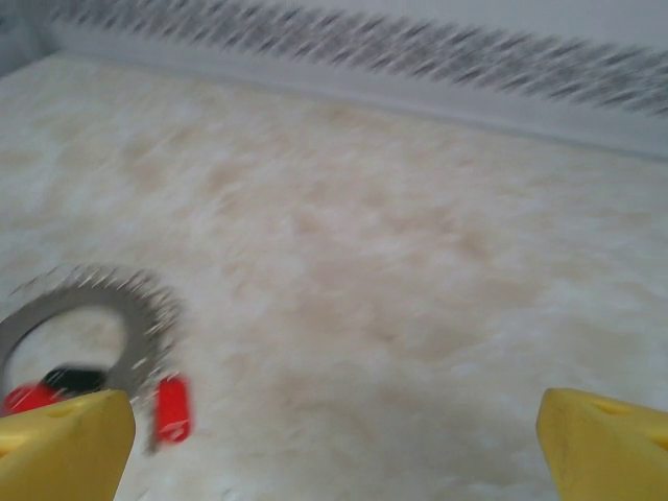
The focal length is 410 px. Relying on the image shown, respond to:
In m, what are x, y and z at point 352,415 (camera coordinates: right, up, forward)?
(0.012, -0.110, 0.279)

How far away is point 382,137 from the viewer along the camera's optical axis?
1.708 ft

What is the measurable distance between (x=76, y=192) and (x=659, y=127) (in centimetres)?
68.6

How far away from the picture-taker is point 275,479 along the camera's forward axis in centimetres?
25.2

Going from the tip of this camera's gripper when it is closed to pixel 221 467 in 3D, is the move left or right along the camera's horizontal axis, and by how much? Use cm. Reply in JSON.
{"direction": "left", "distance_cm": 7.1}

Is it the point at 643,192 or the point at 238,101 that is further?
the point at 238,101

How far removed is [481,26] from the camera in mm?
491

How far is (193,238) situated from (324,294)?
146 millimetres

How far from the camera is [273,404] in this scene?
28.5 centimetres

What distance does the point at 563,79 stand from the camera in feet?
1.628

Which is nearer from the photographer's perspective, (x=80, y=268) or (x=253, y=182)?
(x=80, y=268)

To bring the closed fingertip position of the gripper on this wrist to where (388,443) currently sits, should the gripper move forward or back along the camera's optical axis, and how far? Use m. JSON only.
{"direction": "forward", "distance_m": 0.173}

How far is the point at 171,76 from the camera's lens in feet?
2.151

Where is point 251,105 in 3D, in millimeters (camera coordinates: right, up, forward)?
(-118, 212, 584)

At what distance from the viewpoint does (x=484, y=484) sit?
0.248 m

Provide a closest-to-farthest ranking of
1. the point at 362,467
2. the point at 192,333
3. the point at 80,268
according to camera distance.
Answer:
the point at 362,467, the point at 192,333, the point at 80,268

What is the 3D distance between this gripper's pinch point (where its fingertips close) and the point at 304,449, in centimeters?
19.4

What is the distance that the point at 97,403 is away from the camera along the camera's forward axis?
82mm

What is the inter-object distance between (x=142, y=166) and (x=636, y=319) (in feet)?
1.707

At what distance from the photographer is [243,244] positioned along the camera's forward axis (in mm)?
392

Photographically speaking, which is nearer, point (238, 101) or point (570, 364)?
point (570, 364)

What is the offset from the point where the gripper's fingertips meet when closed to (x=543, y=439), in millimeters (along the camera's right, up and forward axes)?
(47, -7, -1)

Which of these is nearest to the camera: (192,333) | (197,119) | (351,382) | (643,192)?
(351,382)

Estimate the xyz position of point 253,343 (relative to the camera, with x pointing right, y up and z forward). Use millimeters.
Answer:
(-63, -69, 318)

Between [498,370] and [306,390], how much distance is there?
0.141m

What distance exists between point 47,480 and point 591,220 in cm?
46.6

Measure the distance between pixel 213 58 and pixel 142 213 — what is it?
35.5 cm
